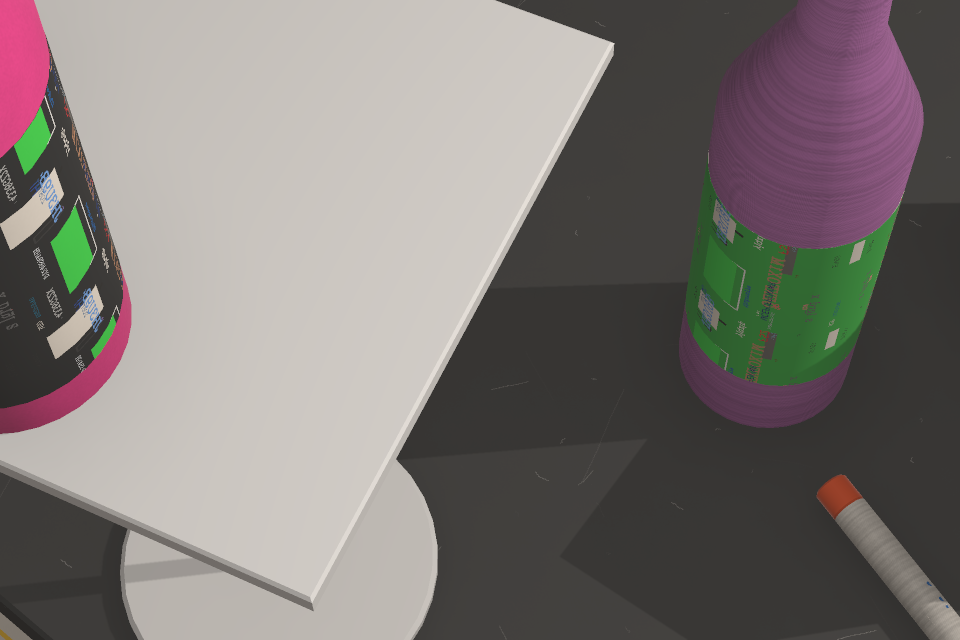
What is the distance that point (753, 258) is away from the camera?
0.76 metres

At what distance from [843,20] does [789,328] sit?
170 mm

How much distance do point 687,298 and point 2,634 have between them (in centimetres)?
85.0

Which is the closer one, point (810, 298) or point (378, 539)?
point (810, 298)

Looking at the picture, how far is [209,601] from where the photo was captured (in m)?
0.83

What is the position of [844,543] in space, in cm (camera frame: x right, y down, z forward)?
(15.5, 9.5, 84.8)

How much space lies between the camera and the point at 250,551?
0.53 m

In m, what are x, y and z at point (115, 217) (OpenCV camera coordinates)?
(-0.107, -0.030, 0.586)

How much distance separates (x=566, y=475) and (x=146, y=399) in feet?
1.11

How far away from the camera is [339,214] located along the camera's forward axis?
1.920 feet

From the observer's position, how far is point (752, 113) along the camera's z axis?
2.333ft

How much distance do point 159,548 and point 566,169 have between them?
26.5 cm

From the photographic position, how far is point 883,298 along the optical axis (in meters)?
0.91

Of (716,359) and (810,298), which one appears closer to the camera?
(810,298)

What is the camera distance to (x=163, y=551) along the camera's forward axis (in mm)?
841

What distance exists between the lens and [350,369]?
0.56 metres

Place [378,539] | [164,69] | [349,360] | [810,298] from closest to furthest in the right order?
[349,360]
[164,69]
[810,298]
[378,539]

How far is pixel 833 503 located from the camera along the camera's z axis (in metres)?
0.84

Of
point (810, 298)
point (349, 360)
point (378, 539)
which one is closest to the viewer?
point (349, 360)

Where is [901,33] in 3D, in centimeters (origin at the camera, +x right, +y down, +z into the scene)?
(20.8, -14.2, 98.2)

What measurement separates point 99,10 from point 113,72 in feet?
0.08

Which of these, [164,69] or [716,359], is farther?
[716,359]

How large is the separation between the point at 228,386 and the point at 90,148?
94 mm
